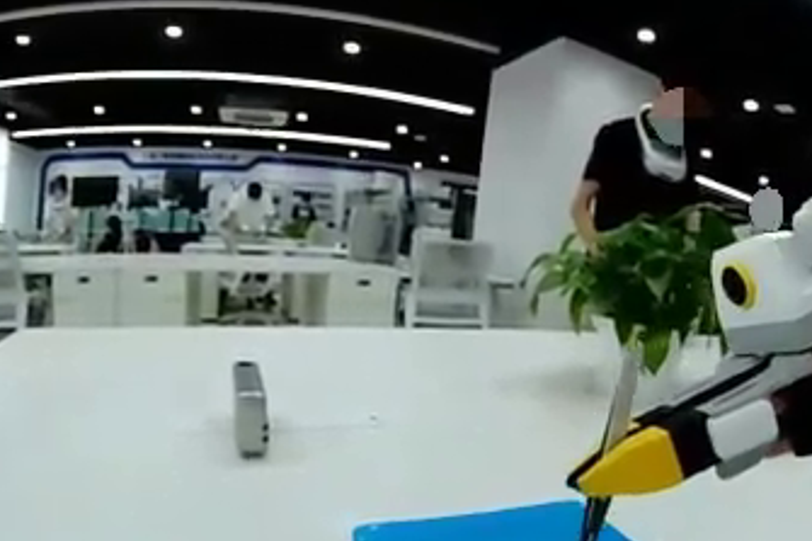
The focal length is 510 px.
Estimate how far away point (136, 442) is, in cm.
44.1
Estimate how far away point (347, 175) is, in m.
5.019
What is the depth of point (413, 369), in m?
0.849
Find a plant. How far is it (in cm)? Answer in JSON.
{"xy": [645, 275], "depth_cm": 70.0}
